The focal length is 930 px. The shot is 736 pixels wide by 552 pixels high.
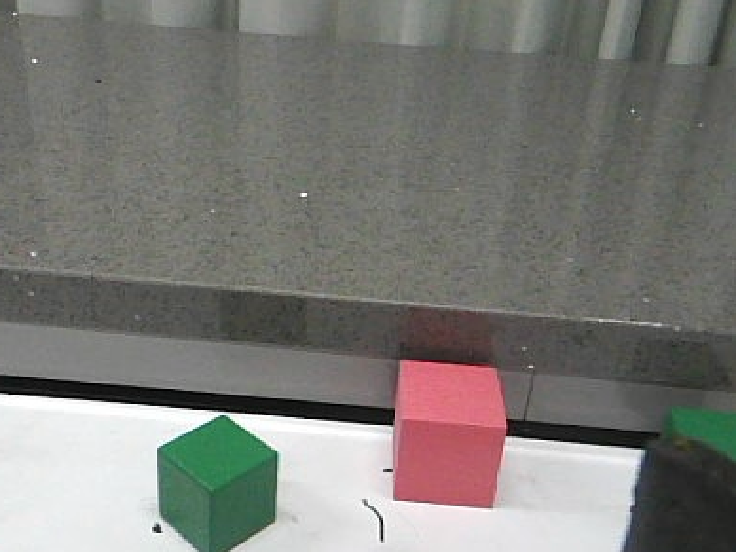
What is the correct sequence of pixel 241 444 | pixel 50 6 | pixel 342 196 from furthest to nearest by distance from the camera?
pixel 50 6 → pixel 342 196 → pixel 241 444

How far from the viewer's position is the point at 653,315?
585mm

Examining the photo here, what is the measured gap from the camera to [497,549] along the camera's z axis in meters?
0.528

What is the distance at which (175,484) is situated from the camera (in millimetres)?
497

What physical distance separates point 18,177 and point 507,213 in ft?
1.220

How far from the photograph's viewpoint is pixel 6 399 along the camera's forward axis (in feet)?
1.990

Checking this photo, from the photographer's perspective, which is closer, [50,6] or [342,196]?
[342,196]

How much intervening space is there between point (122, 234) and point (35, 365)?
4.13 inches

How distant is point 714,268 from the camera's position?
2.139 feet

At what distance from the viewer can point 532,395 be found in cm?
60.6

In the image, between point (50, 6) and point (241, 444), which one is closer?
point (241, 444)

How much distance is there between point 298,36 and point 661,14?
440 millimetres

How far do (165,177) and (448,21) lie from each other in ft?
1.832

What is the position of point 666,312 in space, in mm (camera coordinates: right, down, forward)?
(183, 22, 589)

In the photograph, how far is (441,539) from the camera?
530mm

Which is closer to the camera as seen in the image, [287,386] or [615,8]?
[287,386]

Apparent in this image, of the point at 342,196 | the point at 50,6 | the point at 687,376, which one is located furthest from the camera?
the point at 50,6

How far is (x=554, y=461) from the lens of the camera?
23.64 inches

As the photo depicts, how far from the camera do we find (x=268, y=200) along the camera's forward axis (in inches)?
27.25

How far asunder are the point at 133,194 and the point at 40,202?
0.219 ft

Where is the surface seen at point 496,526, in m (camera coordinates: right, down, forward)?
(0.073, 0.144, 0.543)

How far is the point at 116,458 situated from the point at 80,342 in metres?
0.084

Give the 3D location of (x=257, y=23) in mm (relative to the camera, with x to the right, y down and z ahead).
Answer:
(-137, -312, 1144)
